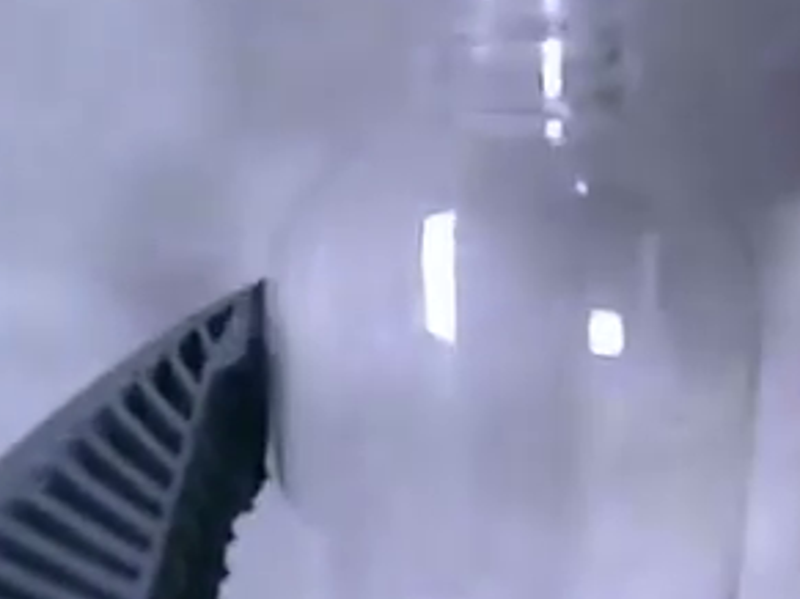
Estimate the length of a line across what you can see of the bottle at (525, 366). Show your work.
Physical span ≈ 4.9 cm
Edge pixels: (284, 366), (751, 366)
Span in pixels = 751 − 284 = 467 px
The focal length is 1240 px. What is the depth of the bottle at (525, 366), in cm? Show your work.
Depth = focal length × physical span ÷ span in pixels = 1240 × 4.9 ÷ 467 = 13.0 cm
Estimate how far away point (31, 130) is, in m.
0.124
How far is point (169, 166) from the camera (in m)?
0.125
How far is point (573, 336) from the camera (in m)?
0.123
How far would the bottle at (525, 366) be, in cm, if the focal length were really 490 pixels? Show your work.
Depth = focal length × physical span ÷ span in pixels = 490 × 4.9 ÷ 467 = 5.1 cm
